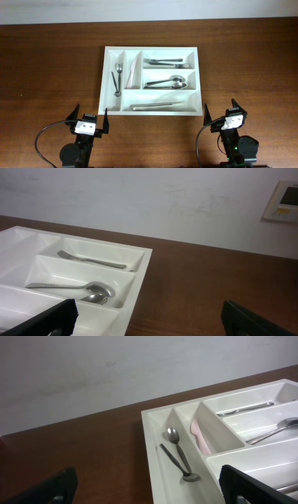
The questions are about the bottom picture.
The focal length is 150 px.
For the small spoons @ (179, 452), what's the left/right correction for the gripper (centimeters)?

6.8 cm right

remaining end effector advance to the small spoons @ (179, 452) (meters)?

0.205 m

